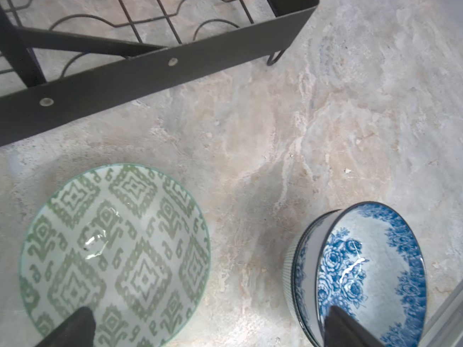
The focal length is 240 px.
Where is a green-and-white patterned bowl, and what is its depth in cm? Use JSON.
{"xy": [117, 248], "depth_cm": 19.7}
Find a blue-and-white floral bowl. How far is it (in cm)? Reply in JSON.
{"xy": [353, 263], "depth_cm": 21.8}
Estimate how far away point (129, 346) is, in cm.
15.1
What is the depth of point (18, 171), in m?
0.199
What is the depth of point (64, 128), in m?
0.214
